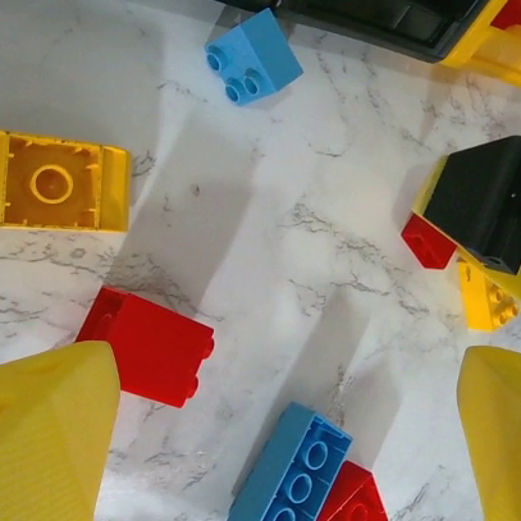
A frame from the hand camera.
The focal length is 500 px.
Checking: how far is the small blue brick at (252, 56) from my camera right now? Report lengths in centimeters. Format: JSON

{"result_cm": 21.0}

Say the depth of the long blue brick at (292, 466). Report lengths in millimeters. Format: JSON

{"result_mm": 233}

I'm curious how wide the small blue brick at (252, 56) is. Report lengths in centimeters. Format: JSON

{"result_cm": 3.6}

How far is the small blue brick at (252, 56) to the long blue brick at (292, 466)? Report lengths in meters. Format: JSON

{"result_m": 0.186}

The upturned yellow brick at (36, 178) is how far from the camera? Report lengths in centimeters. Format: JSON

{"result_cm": 16.8}

